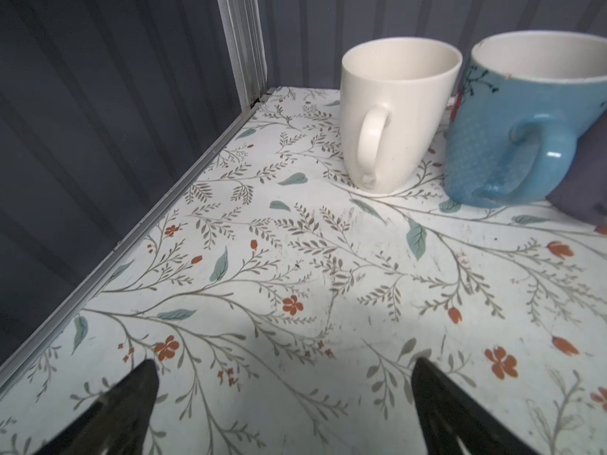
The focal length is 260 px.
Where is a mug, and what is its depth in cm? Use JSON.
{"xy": [406, 93], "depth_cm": 16.9}
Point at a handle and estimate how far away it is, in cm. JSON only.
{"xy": [376, 120], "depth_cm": 16.3}
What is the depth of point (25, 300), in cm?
23.4
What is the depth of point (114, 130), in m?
0.277
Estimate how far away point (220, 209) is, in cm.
25.6
